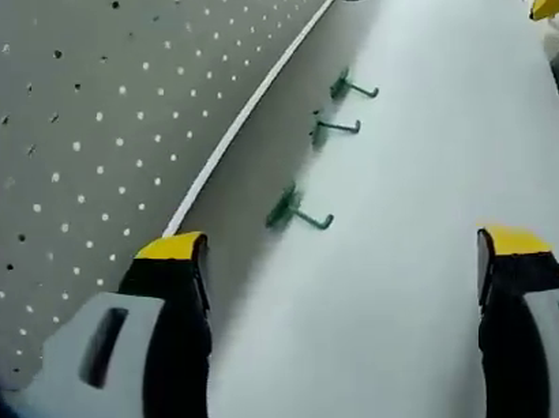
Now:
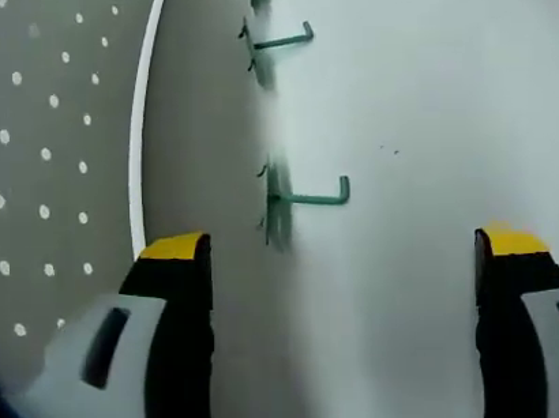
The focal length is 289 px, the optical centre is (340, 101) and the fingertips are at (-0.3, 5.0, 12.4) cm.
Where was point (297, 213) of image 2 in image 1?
[294, 221]
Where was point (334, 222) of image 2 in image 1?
[314, 238]
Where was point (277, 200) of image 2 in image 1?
[286, 207]
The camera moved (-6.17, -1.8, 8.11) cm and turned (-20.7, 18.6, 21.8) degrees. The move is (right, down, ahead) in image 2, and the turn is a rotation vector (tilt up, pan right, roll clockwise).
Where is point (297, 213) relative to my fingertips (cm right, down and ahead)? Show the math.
In image 1: (294, 221)
Lens distortion: too large to triangulate
Estimated depth ≈ 14.0 cm
Right of the camera ≈ -2.2 cm
Down from the camera ≈ 5.8 cm
Offset = (right, down, depth) - fingertips = (-2.2, 5.8, 14.0) - (-0.3, 5.0, 12.4) = (-1.9, 0.8, 1.6) cm
Between the fingers? no
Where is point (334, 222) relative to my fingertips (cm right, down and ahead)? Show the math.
In image 1: (314, 238)
Lens distortion: large, but it has little effect on this depth
With the camera's turn undone = (314, 238) rotated by (20.7, -18.6, -21.8) degrees = (256, 147)
Parallax in x = 256 - 334 = -78 px
Pixels from centre = 256 - 340 = -84 px
Depth = (focal length · move right - pixels from centre · move ahead) / parallax = (289 · (-6.17) - (-84) · 8.11) / (-78) = (-1783.13 - (-681.24)) / (-78) = -1101.89 / (-78) = 14.1 cm
Right of the camera ≈ -0.3 cm
Down from the camera ≈ 6.3 cm
Offset = (right, down, depth) - fingertips = (-0.3, 6.3, 14.1) - (-0.3, 5.0, 12.4) = (0.0, 1.3, 1.7) cm
Between the fingers? no
